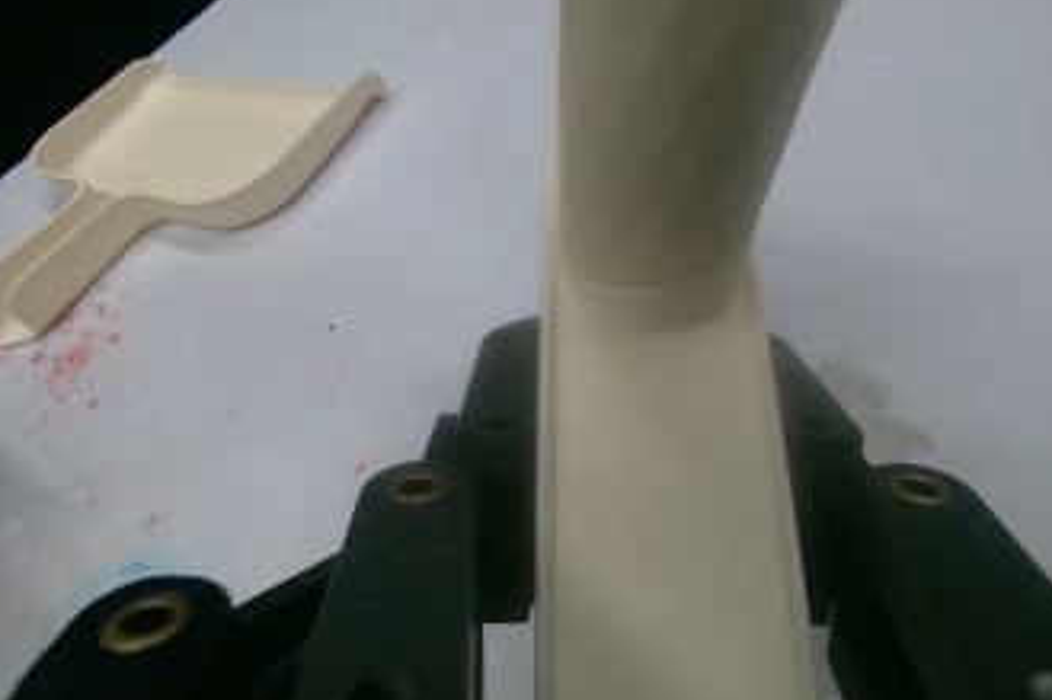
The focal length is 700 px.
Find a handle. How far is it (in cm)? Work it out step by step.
Location: (11, 305)
Edge pixels: (25, 243), (77, 295)
Span in the image = √((77 − 25)² + (295 − 243)²) = 74 px
Real span ≈ 3.2 cm
Depth = focal length × real span / span in the image = 700 × 3.2 / 74 = 30.3 cm
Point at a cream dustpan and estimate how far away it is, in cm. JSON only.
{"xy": [183, 148], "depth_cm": 35.1}
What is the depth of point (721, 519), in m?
0.076
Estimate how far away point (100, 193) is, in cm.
33.2
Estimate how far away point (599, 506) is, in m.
0.077
